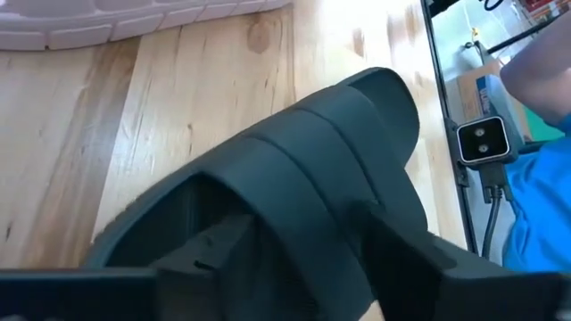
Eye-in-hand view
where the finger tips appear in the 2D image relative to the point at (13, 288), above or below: above
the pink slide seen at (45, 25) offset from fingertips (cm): left: 9.8, up: 6.7, forward: 1.8
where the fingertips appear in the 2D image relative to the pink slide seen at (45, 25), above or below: below
